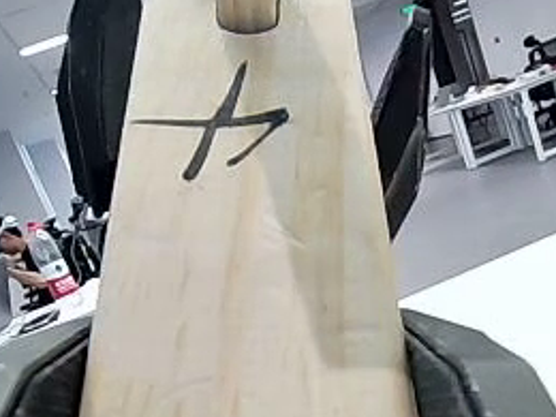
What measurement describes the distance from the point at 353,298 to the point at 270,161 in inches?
1.07

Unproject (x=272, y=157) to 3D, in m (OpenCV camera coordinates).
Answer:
(-0.001, -0.008, 0.103)

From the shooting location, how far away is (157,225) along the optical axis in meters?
0.10

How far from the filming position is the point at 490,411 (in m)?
0.07

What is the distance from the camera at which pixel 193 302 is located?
8.7cm

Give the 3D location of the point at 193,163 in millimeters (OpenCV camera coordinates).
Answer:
(-13, -7, 104)

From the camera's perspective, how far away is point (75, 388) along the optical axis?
0.260 ft

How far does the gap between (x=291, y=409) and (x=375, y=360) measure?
0.01 metres

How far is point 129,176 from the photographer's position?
0.10 meters

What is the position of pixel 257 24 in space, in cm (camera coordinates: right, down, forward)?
(-0.4, -3.2, 11.9)

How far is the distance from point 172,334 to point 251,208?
0.02 metres

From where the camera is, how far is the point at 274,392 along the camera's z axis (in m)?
0.08

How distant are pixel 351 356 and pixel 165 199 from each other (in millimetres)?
38

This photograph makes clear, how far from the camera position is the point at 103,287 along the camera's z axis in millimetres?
89

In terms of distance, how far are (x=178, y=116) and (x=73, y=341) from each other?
0.140ft

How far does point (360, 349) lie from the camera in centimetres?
8.2

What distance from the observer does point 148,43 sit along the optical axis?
0.12m
